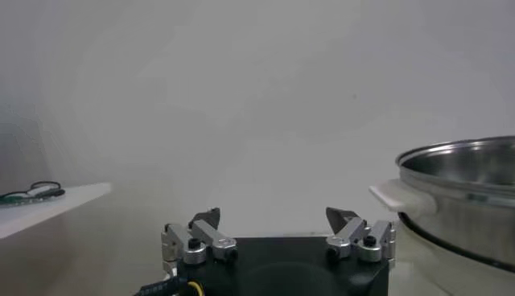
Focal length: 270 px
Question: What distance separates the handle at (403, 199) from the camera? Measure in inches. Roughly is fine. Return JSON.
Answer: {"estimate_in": 11}

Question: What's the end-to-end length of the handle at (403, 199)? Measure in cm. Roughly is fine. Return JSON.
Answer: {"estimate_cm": 7}

